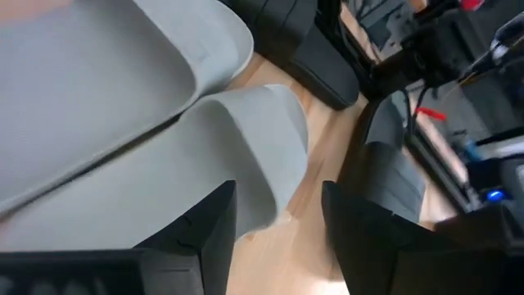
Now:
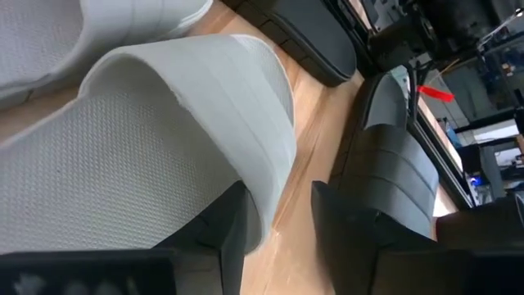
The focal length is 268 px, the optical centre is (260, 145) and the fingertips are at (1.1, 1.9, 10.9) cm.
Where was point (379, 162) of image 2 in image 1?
[374, 172]
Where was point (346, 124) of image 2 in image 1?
[351, 139]
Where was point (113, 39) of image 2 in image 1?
[208, 89]
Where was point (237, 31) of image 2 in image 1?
[268, 77]
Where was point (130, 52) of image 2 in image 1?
[216, 98]
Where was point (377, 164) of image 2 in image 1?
[372, 173]
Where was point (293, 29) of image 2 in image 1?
[307, 69]
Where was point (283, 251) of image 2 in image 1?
[300, 234]
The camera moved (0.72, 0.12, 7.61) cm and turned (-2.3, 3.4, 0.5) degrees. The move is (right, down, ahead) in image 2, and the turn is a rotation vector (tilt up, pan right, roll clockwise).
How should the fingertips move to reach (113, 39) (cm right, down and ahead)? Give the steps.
Match in image 1: (208, 89)
Lens distortion: small
Without the rotation = (208, 89) rotated by (2.3, -3.4, -0.5) degrees = (190, 77)
Disparity in x = 190 - 113 = 77 px
Pixels from centre = 190 - 260 = -70 px
Depth = (focal length * move right - pixels from centre * move ahead) / disparity = (268 * 0.72 - (-70) * 7.61) / 77 = (192.96 - (-532.7)) / 77 = 725.66 / 77 = 9.4 cm
Right of the camera = (x - centre x) * depth / focal length = (113 - 260) * 9.4 / 268 = -5.2 cm
Down from the camera = (y - centre y) * depth / focal length = (39 - 145) * 9.4 / 268 = -3.7 cm
Offset = (right, down, depth) - fingertips = (-5.2, -3.7, 9.4) - (1.1, 1.9, 10.9) = (-6.3, -5.6, -1.5) cm
Would closing now pinch that exact spot? no
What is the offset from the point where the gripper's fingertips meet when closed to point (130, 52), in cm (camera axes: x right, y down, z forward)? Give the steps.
Match in image 1: (216, 98)
Lens distortion: small
Without the rotation = (216, 98) rotated by (2.3, -3.4, -0.5) degrees = (199, 87)
Disparity in x = 199 - 130 = 69 px
Pixels from centre = 199 - 260 = -61 px
Depth = (focal length * move right - pixels from centre * move ahead) / disparity = (268 * 0.72 - (-61) * 7.61) / 69 = (192.96 - (-464.21)) / 69 = 657.17 / 69 = 9.5 cm
Right of the camera = (x - centre x) * depth / focal length = (130 - 260) * 9.5 / 268 = -4.6 cm
Down from the camera = (y - centre y) * depth / focal length = (52 - 145) * 9.5 / 268 = -3.3 cm
Offset = (right, down, depth) - fingertips = (-4.6, -3.3, 9.5) - (1.1, 1.9, 10.9) = (-5.7, -5.2, -1.4) cm
Would closing now pinch that exact spot? no
